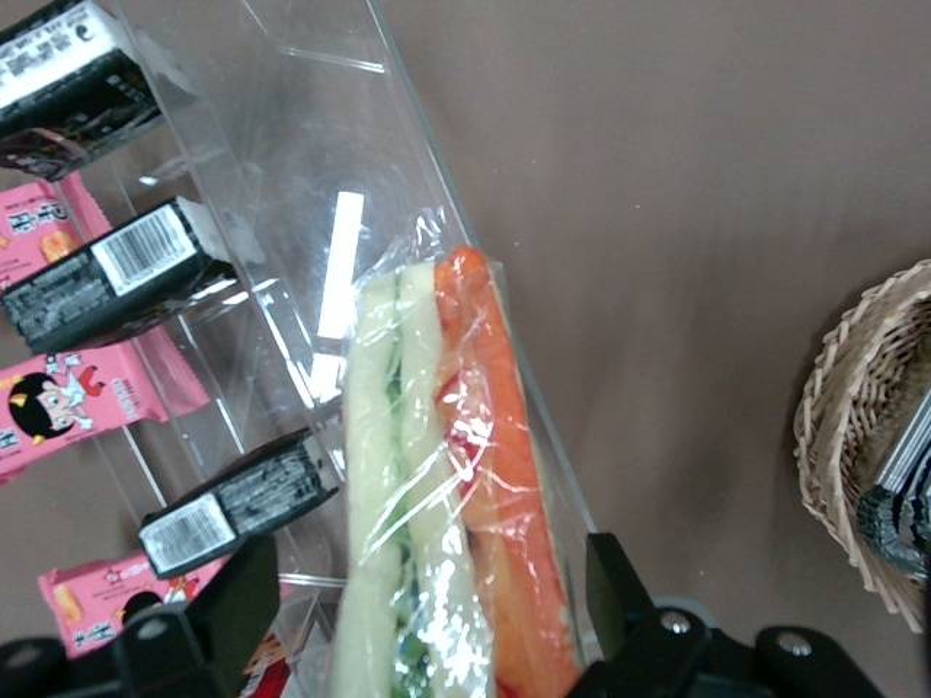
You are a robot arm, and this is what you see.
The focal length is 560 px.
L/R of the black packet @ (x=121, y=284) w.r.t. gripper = left
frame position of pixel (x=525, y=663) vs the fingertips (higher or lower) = lower
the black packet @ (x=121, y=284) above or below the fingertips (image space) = above
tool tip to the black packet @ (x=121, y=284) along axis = 48 mm
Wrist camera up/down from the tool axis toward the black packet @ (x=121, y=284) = up
